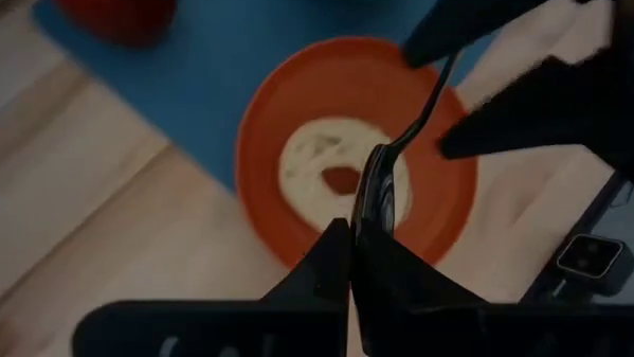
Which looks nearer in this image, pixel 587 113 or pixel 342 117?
pixel 587 113

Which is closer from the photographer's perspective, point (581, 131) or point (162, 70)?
point (581, 131)

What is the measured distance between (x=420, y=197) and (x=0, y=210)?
30.8cm

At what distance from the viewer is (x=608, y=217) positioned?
37.1 cm

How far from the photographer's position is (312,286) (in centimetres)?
6.4

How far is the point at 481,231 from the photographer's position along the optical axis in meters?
0.332

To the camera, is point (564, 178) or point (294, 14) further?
point (564, 178)

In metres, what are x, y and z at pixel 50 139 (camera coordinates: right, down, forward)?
(-0.188, -0.028, 0.243)

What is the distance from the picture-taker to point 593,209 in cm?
36.8

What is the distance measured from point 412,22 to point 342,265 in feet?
0.990

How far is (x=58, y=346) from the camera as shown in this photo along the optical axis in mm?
241

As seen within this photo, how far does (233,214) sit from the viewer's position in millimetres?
273

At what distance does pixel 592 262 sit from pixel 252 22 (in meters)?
0.370

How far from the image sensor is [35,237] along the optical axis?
0.239 metres

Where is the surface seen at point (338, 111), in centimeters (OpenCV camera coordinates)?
(1.7, -5.4, 27.9)

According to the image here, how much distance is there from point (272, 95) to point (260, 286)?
0.494ft

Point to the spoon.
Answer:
[383, 180]

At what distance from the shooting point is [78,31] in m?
0.247
